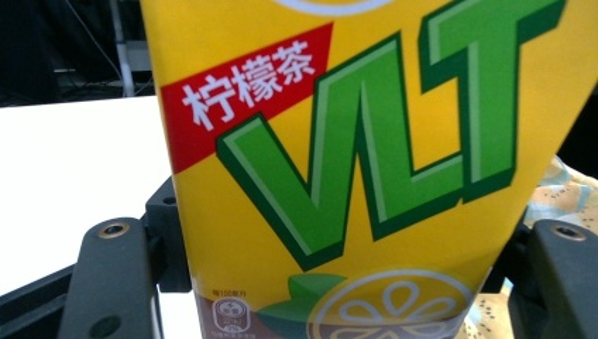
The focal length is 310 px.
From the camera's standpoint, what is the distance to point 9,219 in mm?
229

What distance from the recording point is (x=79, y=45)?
1665 mm

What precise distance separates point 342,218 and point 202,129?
0.03m

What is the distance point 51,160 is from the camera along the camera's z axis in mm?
293

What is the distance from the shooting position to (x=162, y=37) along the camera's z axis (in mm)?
44

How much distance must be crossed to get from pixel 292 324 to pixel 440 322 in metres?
0.04

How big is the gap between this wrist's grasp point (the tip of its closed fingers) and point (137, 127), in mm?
330

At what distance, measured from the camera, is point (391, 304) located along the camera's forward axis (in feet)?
0.23

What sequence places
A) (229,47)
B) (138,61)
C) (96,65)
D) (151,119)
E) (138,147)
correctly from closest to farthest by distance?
(229,47) → (138,147) → (151,119) → (138,61) → (96,65)

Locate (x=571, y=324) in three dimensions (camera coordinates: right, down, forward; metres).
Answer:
(0.045, 0.025, 0.050)

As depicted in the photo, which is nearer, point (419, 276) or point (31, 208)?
point (419, 276)

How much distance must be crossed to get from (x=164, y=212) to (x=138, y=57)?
1.71 metres

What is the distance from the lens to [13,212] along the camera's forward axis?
0.23m

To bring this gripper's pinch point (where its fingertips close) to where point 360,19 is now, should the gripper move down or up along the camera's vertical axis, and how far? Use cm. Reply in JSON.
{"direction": "up", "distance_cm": 2.3}

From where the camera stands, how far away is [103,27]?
159.9 centimetres

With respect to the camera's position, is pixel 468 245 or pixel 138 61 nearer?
pixel 468 245

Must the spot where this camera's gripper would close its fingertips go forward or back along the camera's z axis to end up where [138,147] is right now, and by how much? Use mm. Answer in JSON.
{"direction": "forward", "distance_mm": 220}

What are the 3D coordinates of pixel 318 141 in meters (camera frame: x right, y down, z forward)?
(0.003, -0.005, 0.050)

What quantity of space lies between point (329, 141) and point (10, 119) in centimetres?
44.9

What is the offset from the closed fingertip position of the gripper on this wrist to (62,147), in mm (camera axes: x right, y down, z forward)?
(-253, -25, 200)

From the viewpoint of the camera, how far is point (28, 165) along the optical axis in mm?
281

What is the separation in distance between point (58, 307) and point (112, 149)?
30.4cm

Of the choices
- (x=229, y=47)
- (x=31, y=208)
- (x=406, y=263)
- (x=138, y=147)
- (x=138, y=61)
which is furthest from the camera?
(x=138, y=61)

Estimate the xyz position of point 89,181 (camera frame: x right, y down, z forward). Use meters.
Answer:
(-0.191, 0.011, 0.277)

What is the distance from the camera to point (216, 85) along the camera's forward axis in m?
0.05

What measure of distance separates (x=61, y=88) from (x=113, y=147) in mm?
1848
